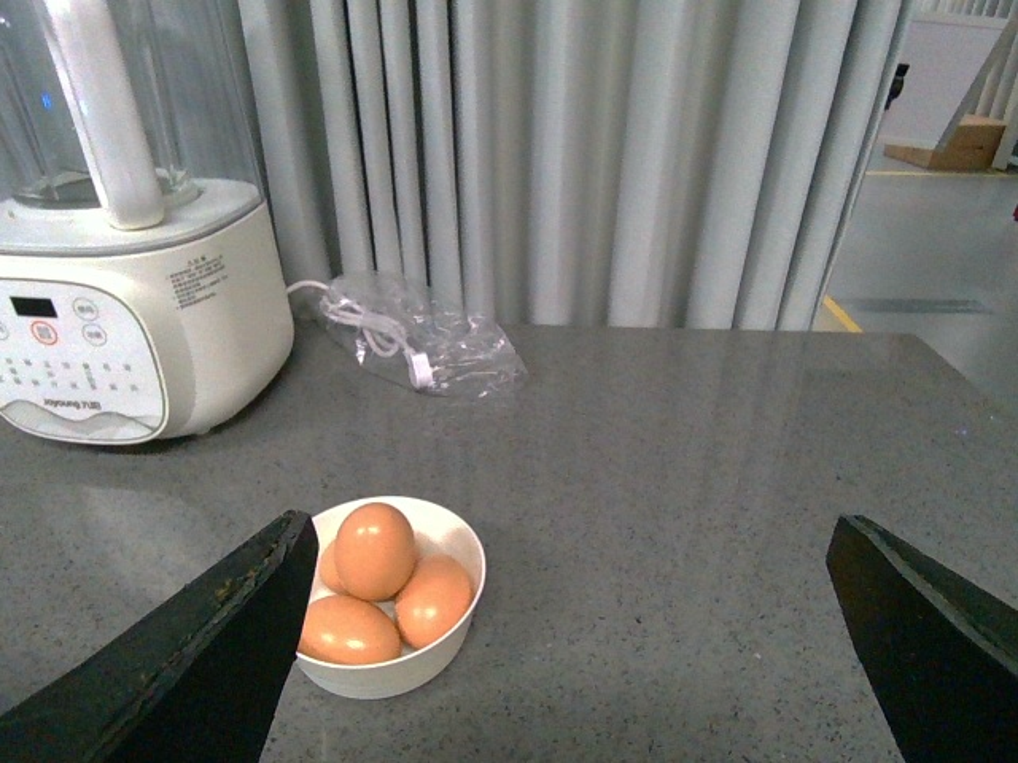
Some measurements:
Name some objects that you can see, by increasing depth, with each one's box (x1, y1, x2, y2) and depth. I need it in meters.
- brown egg: [297, 595, 402, 664], 0.316 m
- brown egg: [394, 555, 472, 649], 0.333 m
- brown egg: [334, 502, 417, 601], 0.341 m
- white bowl: [297, 496, 487, 699], 0.386 m
- white egg steamer: [0, 0, 293, 445], 0.427 m
- clear plastic bag: [318, 272, 526, 399], 0.650 m
- white power cord: [286, 280, 433, 389], 0.662 m

